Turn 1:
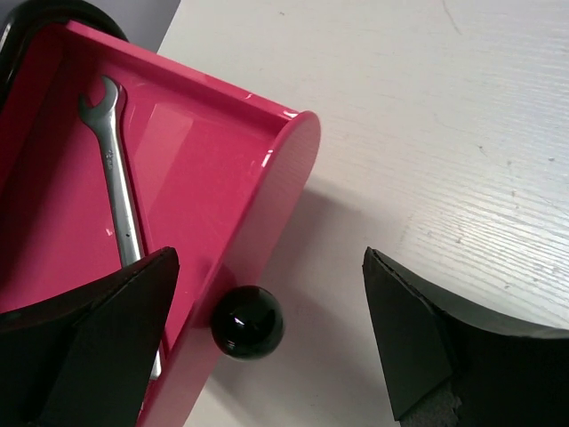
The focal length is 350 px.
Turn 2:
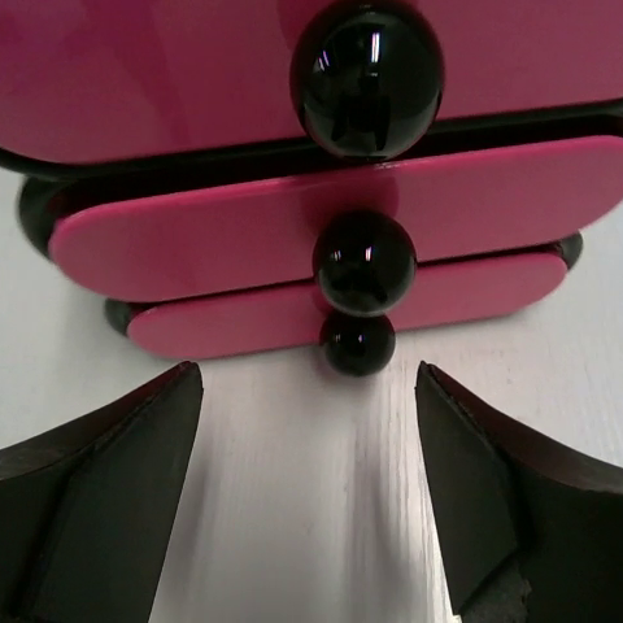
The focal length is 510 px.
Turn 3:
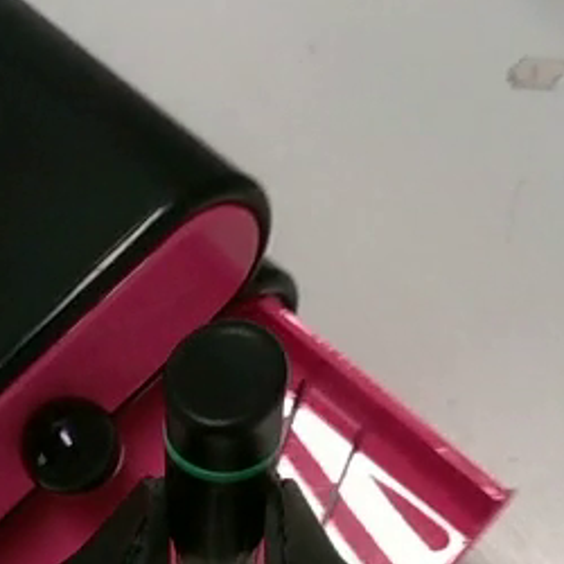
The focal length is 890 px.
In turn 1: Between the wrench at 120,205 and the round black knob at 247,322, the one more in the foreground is the round black knob.
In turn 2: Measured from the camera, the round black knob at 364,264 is 5.4 inches away.
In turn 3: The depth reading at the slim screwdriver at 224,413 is 4.5 inches.
